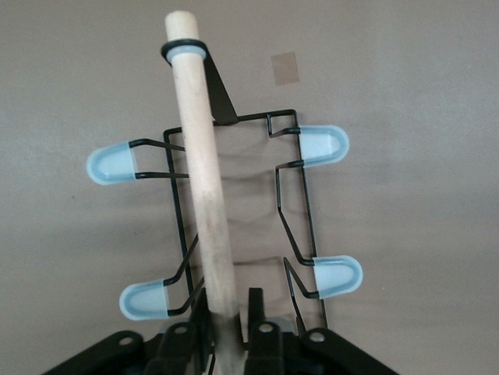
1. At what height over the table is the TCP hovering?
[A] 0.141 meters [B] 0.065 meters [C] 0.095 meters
[A] 0.141 meters
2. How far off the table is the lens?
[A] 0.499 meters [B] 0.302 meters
[B] 0.302 meters
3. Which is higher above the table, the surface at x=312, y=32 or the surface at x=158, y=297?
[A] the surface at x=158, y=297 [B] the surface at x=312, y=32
[A] the surface at x=158, y=297
